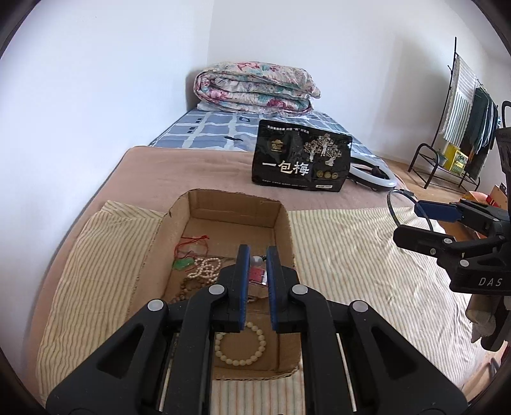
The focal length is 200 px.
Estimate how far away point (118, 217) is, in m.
0.31
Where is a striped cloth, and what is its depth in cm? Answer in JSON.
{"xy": [98, 280], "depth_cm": 21.0}
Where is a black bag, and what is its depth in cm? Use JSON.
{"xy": [295, 156], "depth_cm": 44.0}
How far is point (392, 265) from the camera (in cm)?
30.5
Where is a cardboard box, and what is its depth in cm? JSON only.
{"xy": [233, 219], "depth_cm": 34.5}
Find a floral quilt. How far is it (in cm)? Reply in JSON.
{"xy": [245, 87], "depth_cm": 99.4}
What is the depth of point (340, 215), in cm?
40.6
